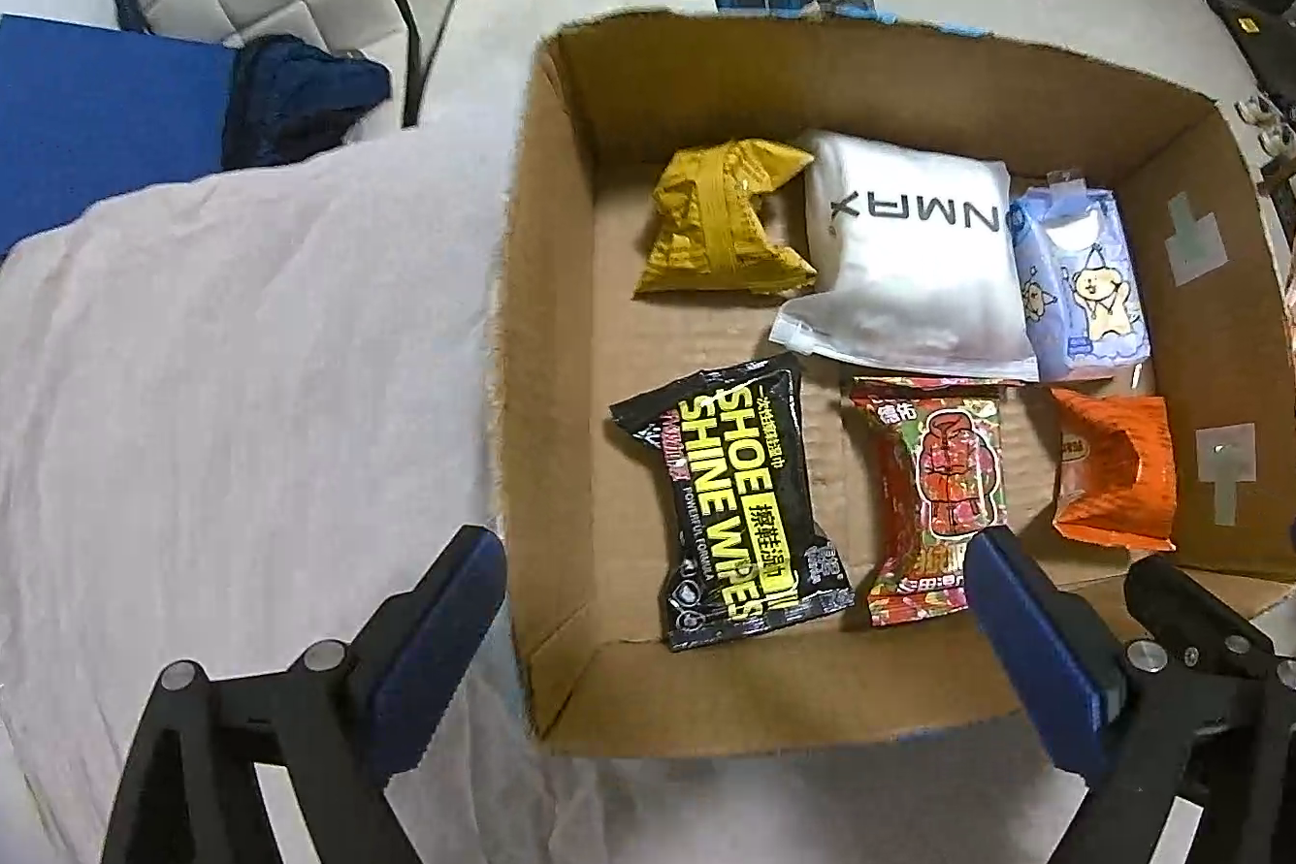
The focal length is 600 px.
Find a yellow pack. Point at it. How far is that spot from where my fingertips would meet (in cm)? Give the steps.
Where the fingertips would meet: at (731, 513), depth ≈ 13.1 cm
Yellow pack: at (708, 241), depth ≈ 24.0 cm
Ahead = object depth - fingertip depth = 24.0 - 13.1 = 10.9 cm
Right of the fingertips ≈ -1.0 cm
Down from the fingertips ≈ -8.2 cm
Total distance = √(ahead² + right² + down²) = √(10.9² + (-1.0)² + (-8.2)²) = 13.7 cm
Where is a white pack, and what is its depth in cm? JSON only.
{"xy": [908, 233], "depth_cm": 23.3}
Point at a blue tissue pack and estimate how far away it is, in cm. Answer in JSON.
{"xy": [1085, 320], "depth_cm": 25.5}
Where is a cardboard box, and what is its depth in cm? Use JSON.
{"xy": [632, 88], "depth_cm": 22.9}
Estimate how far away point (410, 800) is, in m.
0.21
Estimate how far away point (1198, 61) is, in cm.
134.5
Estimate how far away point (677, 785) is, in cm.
22.3
